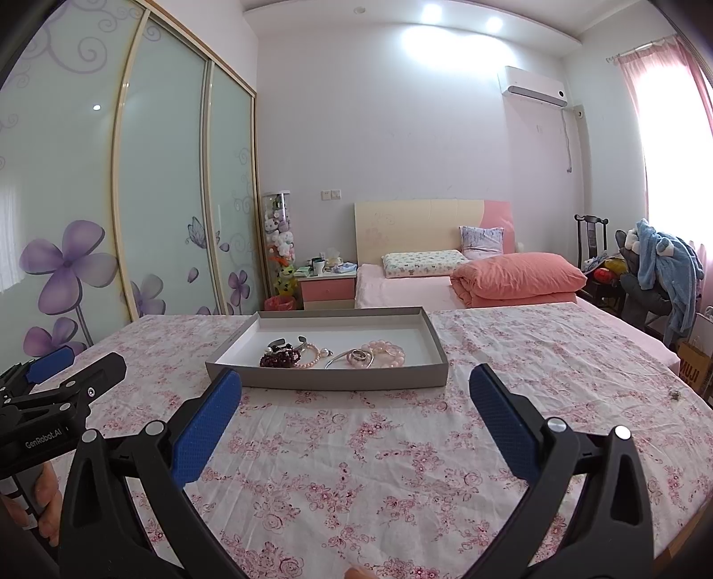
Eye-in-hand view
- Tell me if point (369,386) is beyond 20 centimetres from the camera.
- yes
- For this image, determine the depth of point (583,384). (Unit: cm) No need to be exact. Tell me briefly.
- The distance between the lens and point (583,384) is 25 centimetres.
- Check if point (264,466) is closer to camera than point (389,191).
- yes
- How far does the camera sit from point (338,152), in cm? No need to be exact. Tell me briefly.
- The camera's distance to point (338,152) comes out to 220 centimetres.
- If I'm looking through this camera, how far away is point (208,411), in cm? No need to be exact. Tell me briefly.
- Point (208,411) has a depth from the camera of 8 centimetres.
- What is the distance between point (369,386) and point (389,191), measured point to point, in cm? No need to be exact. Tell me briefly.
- distance from point (369,386) to point (389,191) is roughly 220 centimetres
